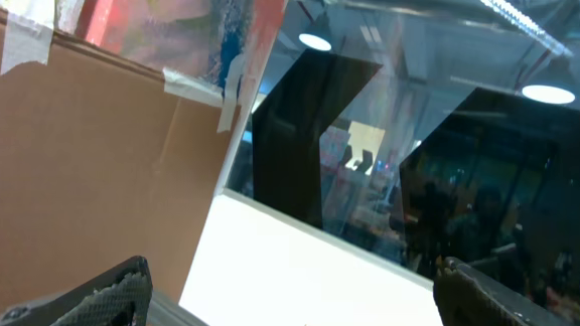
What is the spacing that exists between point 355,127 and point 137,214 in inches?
20.52

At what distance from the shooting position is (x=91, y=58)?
1.579 feet

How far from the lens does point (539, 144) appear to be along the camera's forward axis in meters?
0.642

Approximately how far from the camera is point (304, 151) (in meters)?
0.837

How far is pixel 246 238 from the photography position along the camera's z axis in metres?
0.859

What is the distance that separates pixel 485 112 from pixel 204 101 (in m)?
0.603

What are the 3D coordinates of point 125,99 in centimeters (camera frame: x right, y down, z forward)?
(-27.9, -10.8, 55.3)

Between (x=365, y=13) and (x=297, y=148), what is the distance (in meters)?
0.369

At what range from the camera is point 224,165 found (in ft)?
2.878

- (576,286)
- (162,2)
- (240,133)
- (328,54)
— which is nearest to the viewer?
(162,2)

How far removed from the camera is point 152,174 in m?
0.665

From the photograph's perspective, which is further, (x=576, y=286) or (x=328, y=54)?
(x=328, y=54)

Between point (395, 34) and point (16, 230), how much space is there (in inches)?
31.88

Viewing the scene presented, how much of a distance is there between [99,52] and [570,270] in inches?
35.85

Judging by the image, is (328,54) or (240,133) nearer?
(328,54)

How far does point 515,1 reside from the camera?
2.181 ft

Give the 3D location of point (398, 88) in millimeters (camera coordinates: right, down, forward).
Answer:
(250, -173, 751)

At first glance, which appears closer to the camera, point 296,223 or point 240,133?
point 296,223

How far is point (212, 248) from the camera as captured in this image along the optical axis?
889mm

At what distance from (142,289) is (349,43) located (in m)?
0.803

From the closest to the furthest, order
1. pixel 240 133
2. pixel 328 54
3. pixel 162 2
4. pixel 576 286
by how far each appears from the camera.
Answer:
1. pixel 162 2
2. pixel 576 286
3. pixel 328 54
4. pixel 240 133

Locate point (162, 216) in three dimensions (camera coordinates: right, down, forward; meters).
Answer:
(-0.286, 0.121, 0.735)

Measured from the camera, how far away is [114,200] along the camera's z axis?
0.605 metres
